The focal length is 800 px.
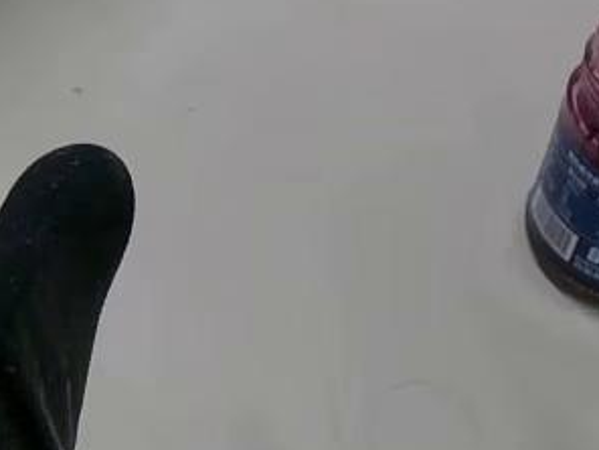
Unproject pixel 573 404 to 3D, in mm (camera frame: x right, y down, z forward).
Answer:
(76, 50, 226)

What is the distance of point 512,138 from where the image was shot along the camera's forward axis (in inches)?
11.40

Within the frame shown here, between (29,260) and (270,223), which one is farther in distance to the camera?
(270,223)

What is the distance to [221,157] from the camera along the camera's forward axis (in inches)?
11.01

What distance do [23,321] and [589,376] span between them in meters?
0.20

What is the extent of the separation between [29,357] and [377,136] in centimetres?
22.6

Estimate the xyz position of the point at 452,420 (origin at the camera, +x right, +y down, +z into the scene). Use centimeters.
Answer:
(4.2, 5.3, 22.2)

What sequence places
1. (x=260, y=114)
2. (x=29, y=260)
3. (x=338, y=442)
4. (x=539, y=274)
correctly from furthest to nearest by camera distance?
(x=260, y=114)
(x=539, y=274)
(x=338, y=442)
(x=29, y=260)

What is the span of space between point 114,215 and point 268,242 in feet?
0.52

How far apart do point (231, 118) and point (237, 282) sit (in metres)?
0.07

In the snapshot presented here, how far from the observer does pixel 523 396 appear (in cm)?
22.7

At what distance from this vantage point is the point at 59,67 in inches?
12.24

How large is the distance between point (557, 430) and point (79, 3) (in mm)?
253

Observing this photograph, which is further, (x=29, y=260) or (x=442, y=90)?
(x=442, y=90)

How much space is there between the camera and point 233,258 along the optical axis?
0.823 feet

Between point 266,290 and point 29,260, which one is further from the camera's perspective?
point 266,290

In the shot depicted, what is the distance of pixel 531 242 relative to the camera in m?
0.26

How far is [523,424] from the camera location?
22.2 centimetres

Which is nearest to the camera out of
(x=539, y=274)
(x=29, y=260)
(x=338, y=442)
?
(x=29, y=260)

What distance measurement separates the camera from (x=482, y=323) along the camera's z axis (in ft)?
0.79

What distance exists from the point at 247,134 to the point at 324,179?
35 mm

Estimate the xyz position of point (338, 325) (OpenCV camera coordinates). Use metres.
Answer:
(0.012, 0.029, 0.238)

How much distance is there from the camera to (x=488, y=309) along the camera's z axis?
24.5 cm
